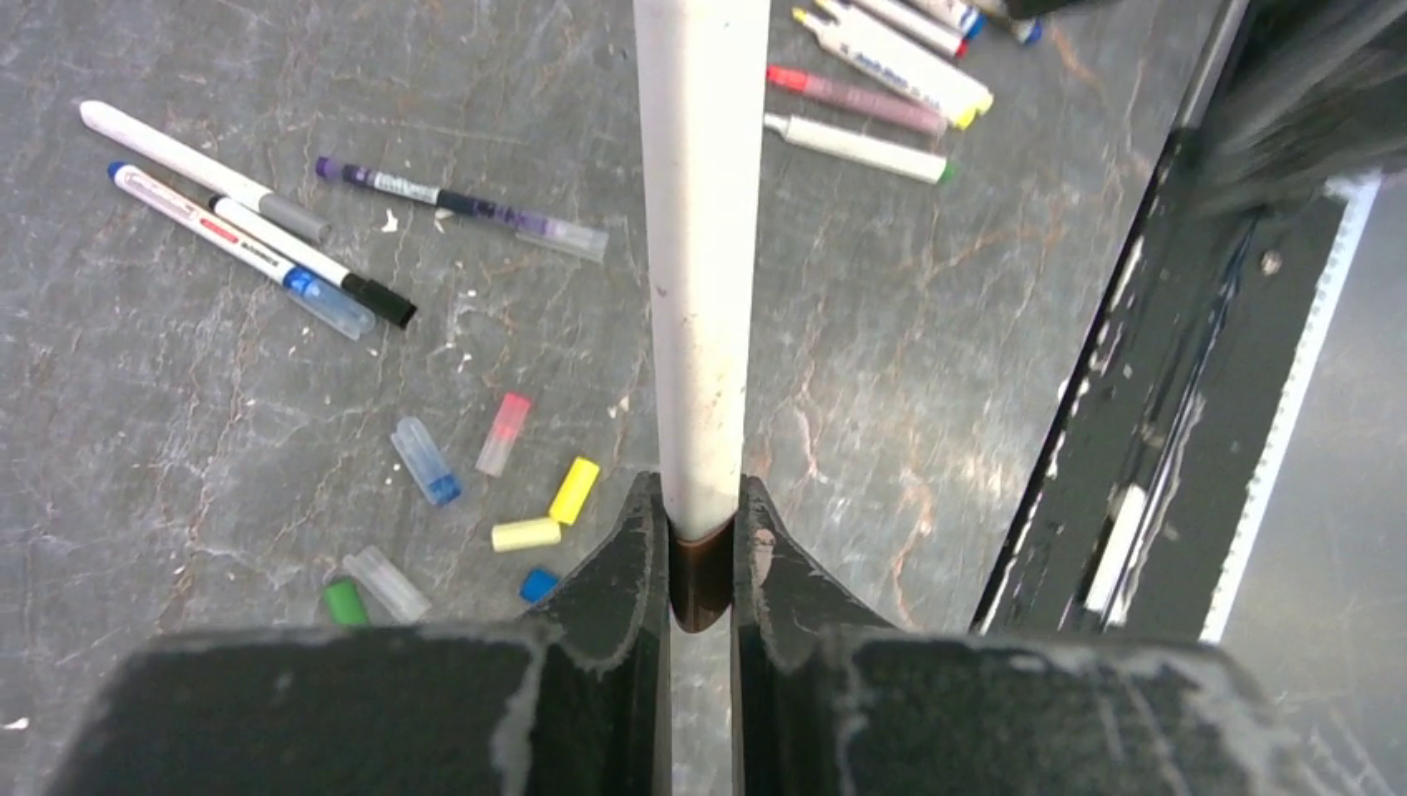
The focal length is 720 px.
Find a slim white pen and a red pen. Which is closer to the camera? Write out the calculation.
Slim white pen: at (148, 141), depth ≈ 32.7 cm
Red pen: at (851, 98), depth ≈ 37.9 cm
Comparison: 32.7 < 37.9
Closer to the camera: slim white pen
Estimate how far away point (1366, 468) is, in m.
0.407
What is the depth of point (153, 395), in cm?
32.4
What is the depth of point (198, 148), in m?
0.337
